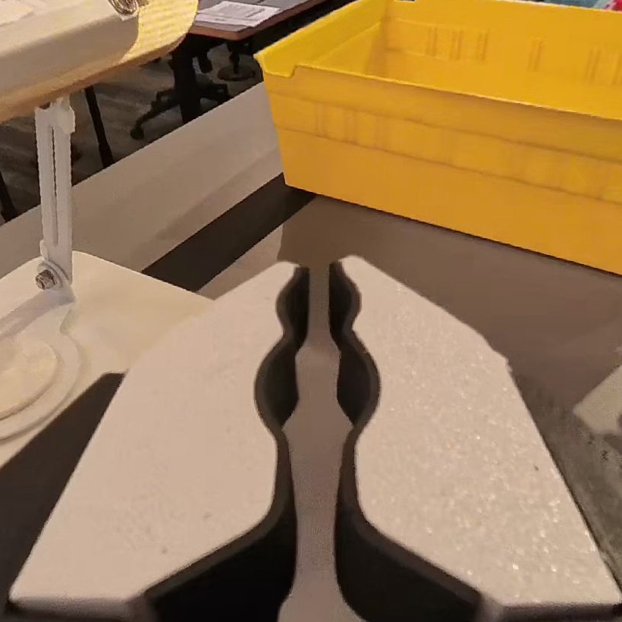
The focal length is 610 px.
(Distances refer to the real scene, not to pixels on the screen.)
Straight-line distance, pixel column 554, row 312 to pixel column 587, row 83: 25.2 cm.
The range from the camera to pixel column 523, row 241 is 40.7 cm.
Pixel column 533, row 350 is at a depth of 34.3 cm.
Pixel column 587, row 83 is at a depth of 50.8 cm.
The nearer to the camera, of pixel column 480, row 120 and pixel column 313, row 561, is pixel column 313, row 561.
From pixel column 480, row 120 to pixel column 313, row 561 it is 26.6 cm.
Between pixel column 347, row 504 and pixel column 554, row 312, the lens is nearest to pixel column 347, row 504.
